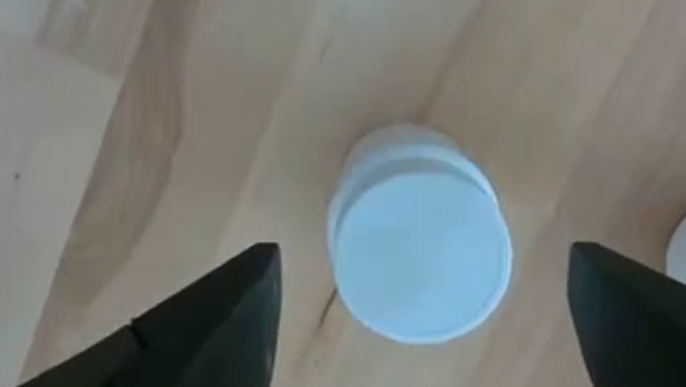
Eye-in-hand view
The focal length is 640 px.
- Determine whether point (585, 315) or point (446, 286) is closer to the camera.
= point (585, 315)
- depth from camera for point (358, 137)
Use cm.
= 18.9
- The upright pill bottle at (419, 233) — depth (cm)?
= 12.3
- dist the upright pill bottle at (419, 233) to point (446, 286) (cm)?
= 1.2
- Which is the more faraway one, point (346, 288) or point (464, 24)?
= point (464, 24)
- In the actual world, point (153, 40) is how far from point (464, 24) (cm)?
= 9.0
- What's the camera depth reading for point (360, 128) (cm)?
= 18.8
